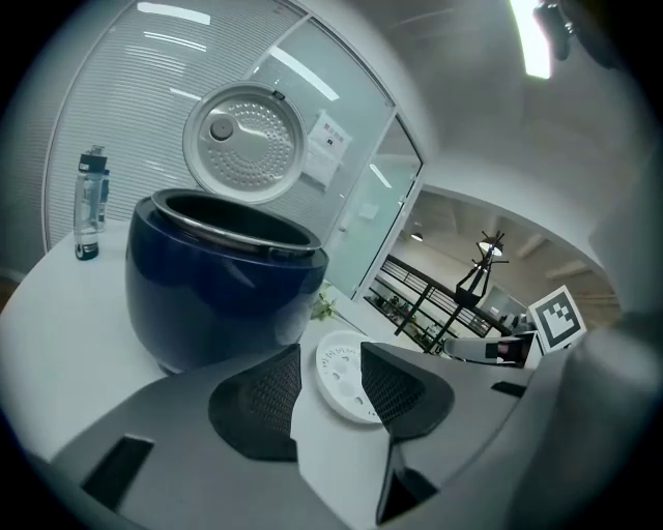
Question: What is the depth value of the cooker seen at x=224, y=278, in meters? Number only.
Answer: 0.10

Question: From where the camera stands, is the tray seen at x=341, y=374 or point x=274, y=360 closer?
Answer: point x=274, y=360

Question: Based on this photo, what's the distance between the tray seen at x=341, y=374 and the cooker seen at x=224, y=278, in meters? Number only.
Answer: 0.29

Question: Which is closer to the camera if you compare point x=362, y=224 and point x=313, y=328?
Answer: point x=313, y=328

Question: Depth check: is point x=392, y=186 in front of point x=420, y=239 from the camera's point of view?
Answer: yes

